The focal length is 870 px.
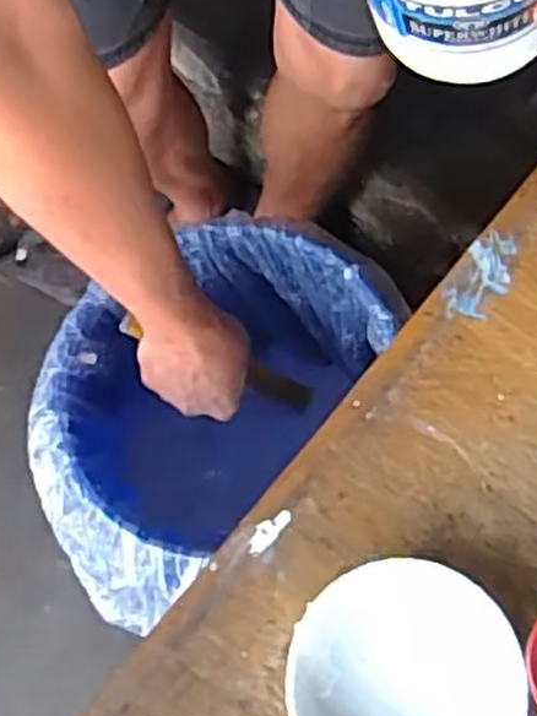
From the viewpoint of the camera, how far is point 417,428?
39.5 cm

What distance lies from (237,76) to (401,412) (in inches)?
28.77

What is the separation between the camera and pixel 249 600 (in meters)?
0.37

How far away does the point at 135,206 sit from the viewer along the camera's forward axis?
48.1cm

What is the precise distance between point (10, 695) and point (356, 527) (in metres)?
0.77

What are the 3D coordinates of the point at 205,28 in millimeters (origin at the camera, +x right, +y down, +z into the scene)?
(-74, -389, 1010)

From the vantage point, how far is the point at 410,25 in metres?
0.35

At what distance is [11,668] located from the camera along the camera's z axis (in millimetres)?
1024

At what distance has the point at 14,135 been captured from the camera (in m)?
0.40

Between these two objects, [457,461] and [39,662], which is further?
[39,662]

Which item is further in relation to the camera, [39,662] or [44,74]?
[39,662]

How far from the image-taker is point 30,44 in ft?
1.28

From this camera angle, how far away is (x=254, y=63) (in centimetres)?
101.6

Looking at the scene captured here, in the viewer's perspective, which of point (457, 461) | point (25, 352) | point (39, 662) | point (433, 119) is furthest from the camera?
point (25, 352)

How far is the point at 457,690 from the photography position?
35.4 cm

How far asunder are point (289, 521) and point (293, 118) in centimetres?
53.3

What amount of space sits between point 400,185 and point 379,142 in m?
0.05

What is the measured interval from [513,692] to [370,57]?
48.2 centimetres

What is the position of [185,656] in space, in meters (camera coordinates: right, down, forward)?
(-0.034, 0.123, 0.368)

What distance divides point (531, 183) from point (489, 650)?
0.23 m

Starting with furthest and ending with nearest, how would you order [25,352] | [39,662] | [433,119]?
1. [25,352]
2. [39,662]
3. [433,119]

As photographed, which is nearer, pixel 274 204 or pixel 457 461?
pixel 457 461

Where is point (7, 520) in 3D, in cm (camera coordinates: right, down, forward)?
(-31.5, 19.5, 108.1)
